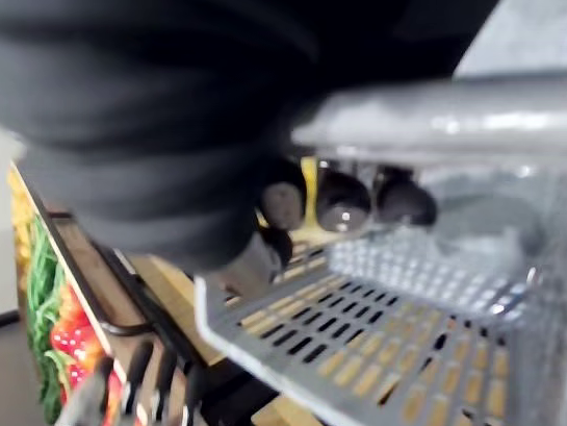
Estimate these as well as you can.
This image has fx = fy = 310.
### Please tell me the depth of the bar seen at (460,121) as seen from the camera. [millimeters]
48 mm

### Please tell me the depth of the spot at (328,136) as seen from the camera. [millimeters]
63 mm

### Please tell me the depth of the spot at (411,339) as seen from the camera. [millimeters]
250 mm

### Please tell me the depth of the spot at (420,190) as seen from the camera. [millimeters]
106 mm

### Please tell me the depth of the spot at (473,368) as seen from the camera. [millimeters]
222 mm

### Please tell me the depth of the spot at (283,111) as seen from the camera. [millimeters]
67 mm

